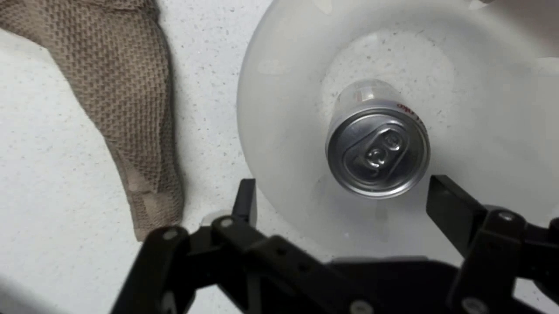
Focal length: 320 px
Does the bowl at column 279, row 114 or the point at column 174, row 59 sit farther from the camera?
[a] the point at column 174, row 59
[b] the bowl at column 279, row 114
[a] the point at column 174, row 59
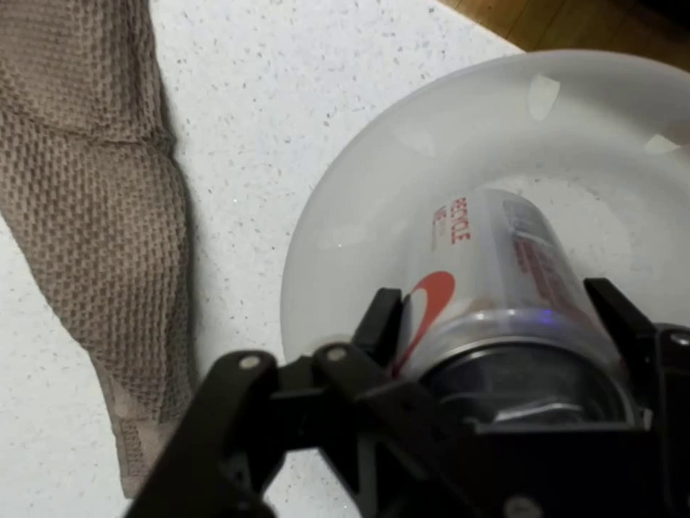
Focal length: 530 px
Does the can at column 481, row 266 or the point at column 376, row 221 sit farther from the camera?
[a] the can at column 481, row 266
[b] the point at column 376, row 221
[b] the point at column 376, row 221
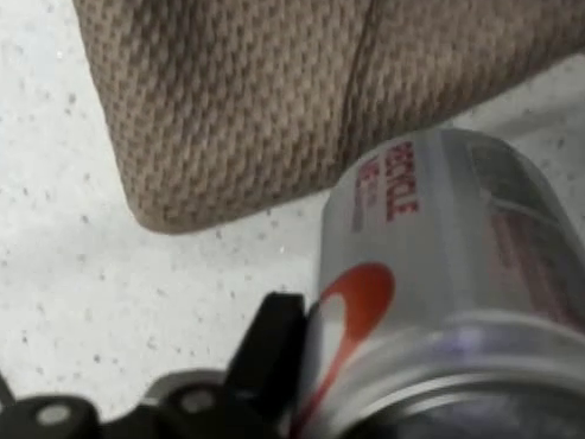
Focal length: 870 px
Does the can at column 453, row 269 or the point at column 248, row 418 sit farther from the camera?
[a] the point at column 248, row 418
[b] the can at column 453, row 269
[b] the can at column 453, row 269
